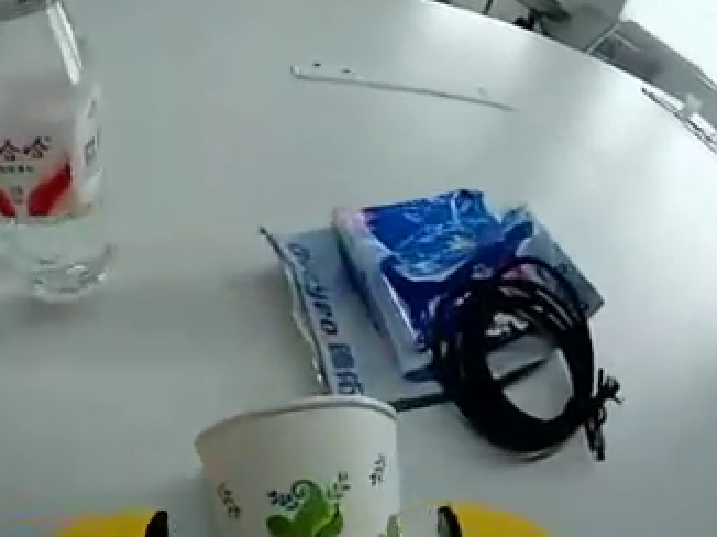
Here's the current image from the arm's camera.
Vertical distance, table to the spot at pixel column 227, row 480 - 4.6 cm
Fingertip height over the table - 6.6 cm
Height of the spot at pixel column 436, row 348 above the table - 1.7 cm
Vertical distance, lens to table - 19.3 cm
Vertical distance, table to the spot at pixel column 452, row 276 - 3.5 cm
